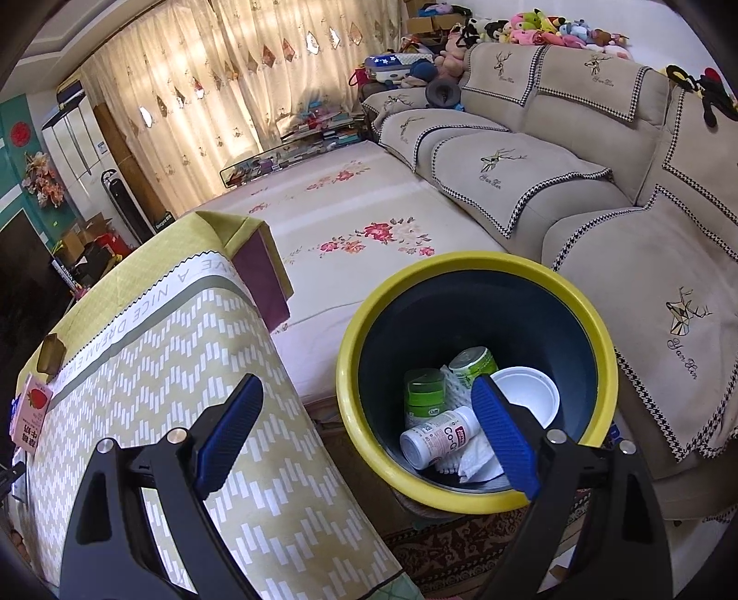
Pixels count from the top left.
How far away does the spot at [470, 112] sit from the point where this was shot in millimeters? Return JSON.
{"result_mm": 1460}
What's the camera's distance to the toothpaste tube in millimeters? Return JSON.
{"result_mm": null}
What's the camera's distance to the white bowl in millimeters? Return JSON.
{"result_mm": 274}
